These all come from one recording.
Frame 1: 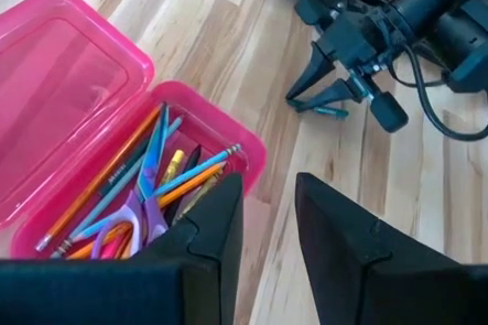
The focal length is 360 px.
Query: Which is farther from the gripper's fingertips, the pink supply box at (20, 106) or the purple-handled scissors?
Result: pink supply box
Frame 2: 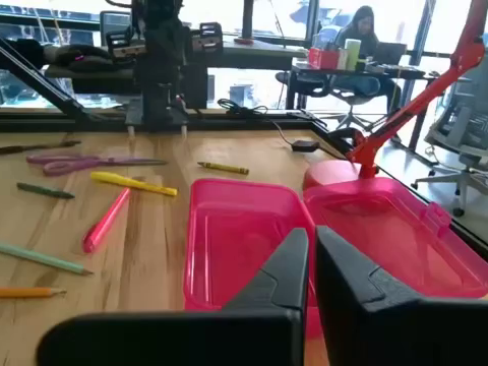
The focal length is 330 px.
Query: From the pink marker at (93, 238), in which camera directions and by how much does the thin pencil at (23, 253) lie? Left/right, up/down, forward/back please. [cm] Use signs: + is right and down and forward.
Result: (-5.8, +1.2, -2.4)
